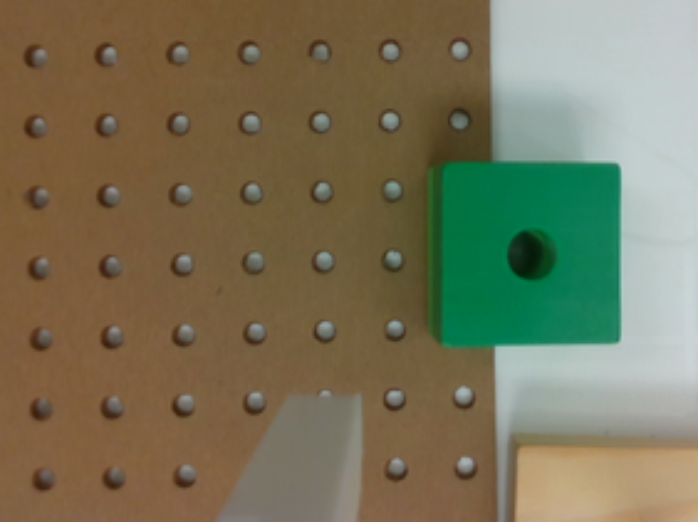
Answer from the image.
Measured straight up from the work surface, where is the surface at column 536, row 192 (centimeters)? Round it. 3 cm
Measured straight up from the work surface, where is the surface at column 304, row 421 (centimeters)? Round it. 15 cm
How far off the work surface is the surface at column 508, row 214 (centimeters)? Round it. 3 cm
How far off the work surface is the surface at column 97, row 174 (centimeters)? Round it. 0 cm
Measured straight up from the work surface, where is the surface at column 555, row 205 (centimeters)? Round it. 3 cm
